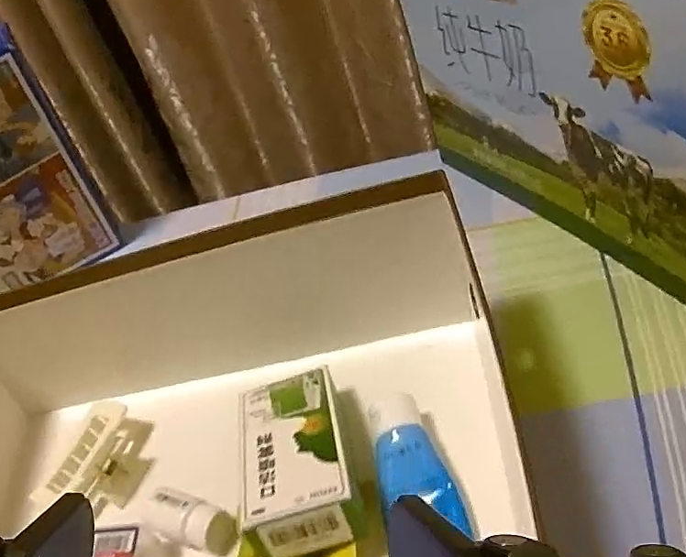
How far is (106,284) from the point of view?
40.0 centimetres

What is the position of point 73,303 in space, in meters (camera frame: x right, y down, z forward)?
(-0.168, 0.014, 0.409)

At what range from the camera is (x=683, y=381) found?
363 millimetres

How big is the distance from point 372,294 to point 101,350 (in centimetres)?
18.4

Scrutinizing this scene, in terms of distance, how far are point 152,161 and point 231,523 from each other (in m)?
1.344

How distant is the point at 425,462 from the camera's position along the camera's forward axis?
0.347m

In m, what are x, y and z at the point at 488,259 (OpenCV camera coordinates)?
(0.104, -0.014, 0.482)

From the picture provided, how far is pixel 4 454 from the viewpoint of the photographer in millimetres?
434

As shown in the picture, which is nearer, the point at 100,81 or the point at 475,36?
the point at 475,36

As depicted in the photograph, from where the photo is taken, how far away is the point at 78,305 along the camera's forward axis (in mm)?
409

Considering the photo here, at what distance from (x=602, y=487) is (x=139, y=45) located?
1347 mm

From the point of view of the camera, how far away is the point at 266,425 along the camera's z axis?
14.52 inches

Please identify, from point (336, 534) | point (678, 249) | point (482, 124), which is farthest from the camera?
point (482, 124)

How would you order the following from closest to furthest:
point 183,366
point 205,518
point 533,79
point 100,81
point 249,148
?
point 205,518 → point 533,79 → point 183,366 → point 100,81 → point 249,148

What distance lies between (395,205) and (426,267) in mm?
49

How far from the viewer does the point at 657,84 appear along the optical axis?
32.6 centimetres

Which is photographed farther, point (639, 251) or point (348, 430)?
point (639, 251)

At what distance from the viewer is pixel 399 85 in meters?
1.433

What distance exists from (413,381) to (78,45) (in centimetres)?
126.0

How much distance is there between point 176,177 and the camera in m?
1.641

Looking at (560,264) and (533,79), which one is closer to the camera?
(533,79)

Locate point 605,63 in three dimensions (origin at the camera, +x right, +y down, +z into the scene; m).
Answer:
(0.148, -0.120, 0.350)

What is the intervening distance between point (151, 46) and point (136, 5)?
99 mm
